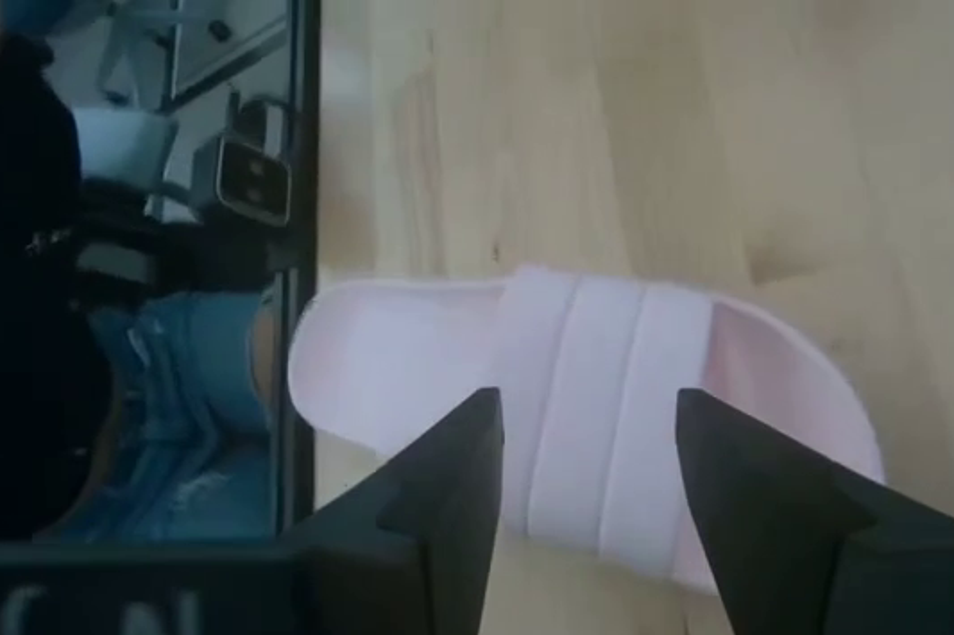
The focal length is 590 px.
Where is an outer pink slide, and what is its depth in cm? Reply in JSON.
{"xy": [589, 346], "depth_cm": 18.9}
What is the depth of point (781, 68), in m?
0.234
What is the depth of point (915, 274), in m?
0.196
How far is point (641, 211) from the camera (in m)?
0.250
